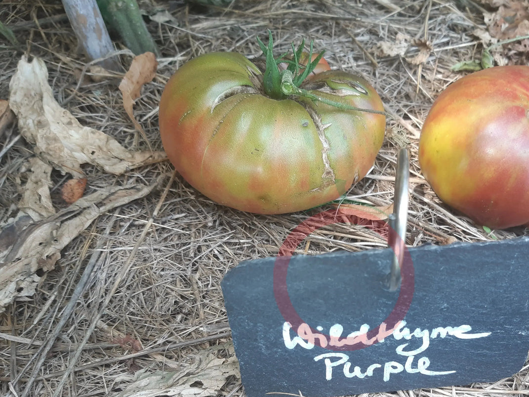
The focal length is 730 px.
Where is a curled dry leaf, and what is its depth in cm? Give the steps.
Position in the image: (65, 128)
Edges: (11, 86), (124, 172)
Size in pixels = sqrt((124 - 11)^2 + (172 - 86)^2) = 142 px
Physical size ≈ 6.4 cm
Depth = focal length * physical size / size in pixels = 730 * 6.4 / 142 = 32.9 cm
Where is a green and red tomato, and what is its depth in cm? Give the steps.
Position in the image: (268, 130)
Edges: (159, 121), (382, 141)
Size in pixels = sqrt((382 - 159)^2 + (141 - 121)^2) = 224 px
Physical size ≈ 9.0 cm
Depth = focal length * physical size / size in pixels = 730 * 9.0 / 224 = 29.3 cm
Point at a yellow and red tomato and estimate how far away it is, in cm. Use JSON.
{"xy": [524, 145], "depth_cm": 29.6}
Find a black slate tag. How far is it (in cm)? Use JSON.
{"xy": [381, 324], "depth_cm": 25.1}
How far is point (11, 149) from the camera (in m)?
0.331
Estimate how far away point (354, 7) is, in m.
0.403
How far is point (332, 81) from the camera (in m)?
0.304
